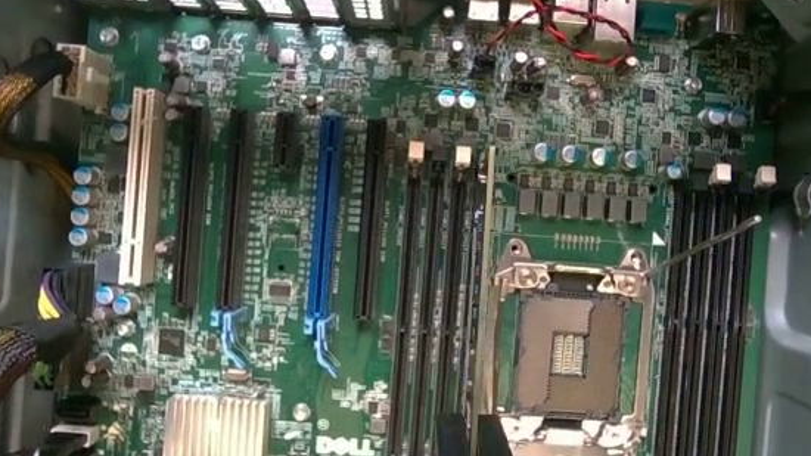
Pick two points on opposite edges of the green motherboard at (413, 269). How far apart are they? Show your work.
Actual span ≈ 31.1 cm
Endpoints: (98, 278), (762, 260)
Span in the image = √((762 - 98)² + (278 - 260)²) = 664 px
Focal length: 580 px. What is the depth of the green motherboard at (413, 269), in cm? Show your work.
Distance = focal length × actual span / span in the image = 580 × 31.1 / 664 = 27.2 cm
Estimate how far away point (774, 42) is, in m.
0.274
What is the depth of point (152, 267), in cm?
26.3
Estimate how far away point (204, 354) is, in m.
0.268
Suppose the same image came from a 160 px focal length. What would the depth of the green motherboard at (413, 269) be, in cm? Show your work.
Distance = focal length × actual span / span in the image = 160 × 31.1 / 664 = 7.5 cm
